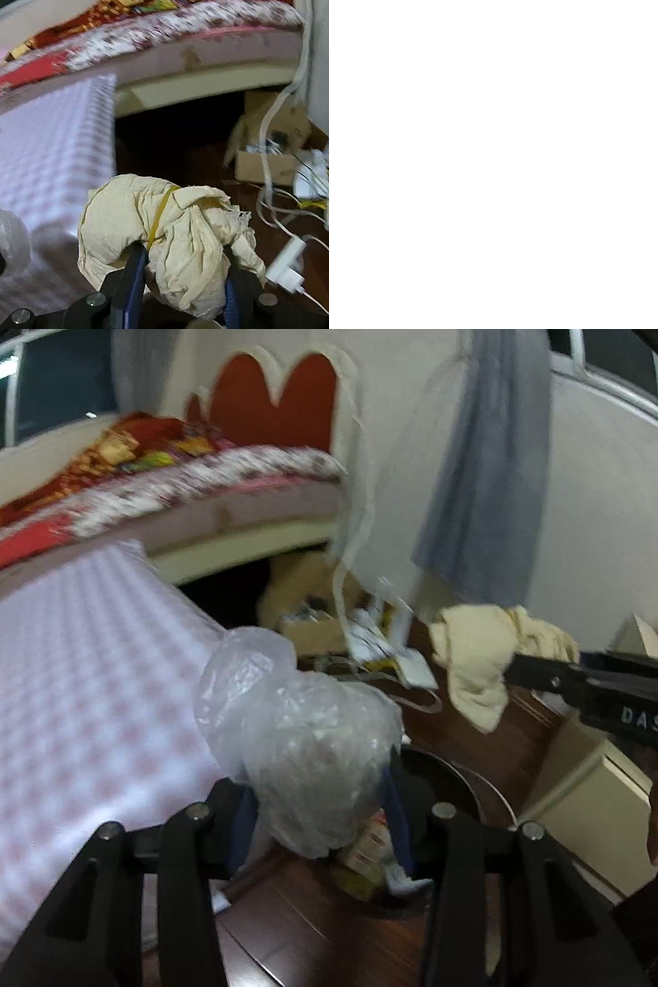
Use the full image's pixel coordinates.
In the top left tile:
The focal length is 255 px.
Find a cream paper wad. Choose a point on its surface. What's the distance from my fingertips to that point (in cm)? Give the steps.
Where the fingertips would meet: pixel (181, 255), depth ~ 12.9 cm
Cream paper wad: pixel (172, 231), depth ~ 10.5 cm
Ahead = object depth - fingertip depth = 10.5 - 12.9 = -2.4 cm
Right of the fingertips ~ -0.4 cm
Down from the fingertips ~ -1.7 cm
Total distance = sqrt(ahead**2 + right**2 + down**2) = sqrt((-2.4)**2 + (-0.4)**2 + (-1.7)**2) = 3.0 cm
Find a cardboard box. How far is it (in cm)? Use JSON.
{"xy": [249, 166], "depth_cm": 79.9}
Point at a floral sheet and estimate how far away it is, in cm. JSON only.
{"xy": [176, 20], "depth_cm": 64.3}
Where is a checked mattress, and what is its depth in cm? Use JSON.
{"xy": [44, 165], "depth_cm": 31.4}
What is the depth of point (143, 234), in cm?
10.9
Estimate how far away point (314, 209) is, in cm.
69.8
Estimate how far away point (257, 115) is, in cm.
91.6
